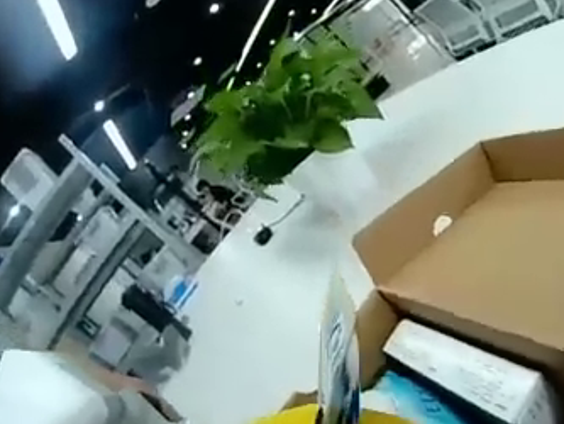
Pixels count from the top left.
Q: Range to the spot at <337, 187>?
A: 66.0 cm
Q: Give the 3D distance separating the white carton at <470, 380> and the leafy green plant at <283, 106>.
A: 52.8 cm
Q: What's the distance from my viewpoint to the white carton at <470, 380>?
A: 14.6 cm
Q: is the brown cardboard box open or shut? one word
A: Open
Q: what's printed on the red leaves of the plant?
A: The plant's leaves are green, not red, and I see no printing on them.
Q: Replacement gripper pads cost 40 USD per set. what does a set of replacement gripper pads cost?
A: 40 USD per set
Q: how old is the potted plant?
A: Can't tell the plant's age from a photo.
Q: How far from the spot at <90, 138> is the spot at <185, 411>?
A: 367.2 cm
